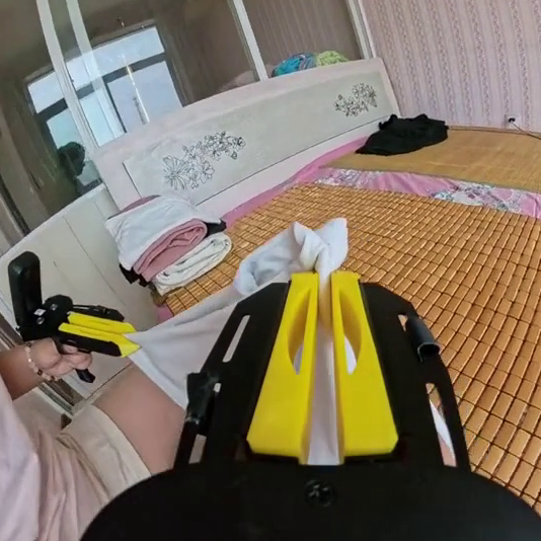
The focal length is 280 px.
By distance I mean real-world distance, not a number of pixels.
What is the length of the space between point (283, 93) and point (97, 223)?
113.9 centimetres

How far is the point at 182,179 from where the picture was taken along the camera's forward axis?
49.38 inches

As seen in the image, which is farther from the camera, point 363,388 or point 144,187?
point 144,187

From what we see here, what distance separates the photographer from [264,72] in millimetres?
1323

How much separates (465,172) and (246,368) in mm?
1195

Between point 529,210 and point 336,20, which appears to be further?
point 336,20

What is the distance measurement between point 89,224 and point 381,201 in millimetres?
1327

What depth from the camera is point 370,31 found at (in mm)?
1458

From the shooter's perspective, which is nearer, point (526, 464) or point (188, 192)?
point (526, 464)

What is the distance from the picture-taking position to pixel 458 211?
2.389 feet

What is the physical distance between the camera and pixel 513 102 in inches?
41.88

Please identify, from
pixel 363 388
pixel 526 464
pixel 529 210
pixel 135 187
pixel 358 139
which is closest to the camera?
pixel 363 388

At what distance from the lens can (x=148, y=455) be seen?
432 millimetres

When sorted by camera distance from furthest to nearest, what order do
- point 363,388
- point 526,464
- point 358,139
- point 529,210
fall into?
1. point 358,139
2. point 529,210
3. point 526,464
4. point 363,388

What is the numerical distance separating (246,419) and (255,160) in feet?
4.746

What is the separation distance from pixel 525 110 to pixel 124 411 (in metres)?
2.152

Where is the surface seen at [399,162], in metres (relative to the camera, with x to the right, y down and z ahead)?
(0.592, -0.514, 1.185)

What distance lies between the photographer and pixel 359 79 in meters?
1.496

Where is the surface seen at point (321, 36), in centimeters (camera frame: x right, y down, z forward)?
(29.6, -170.6, 164.8)

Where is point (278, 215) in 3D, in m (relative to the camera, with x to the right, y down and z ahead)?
(0.028, -0.225, 1.153)

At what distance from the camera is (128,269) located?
2.695 ft

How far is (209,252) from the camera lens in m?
0.940

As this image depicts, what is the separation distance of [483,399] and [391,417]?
0.427m
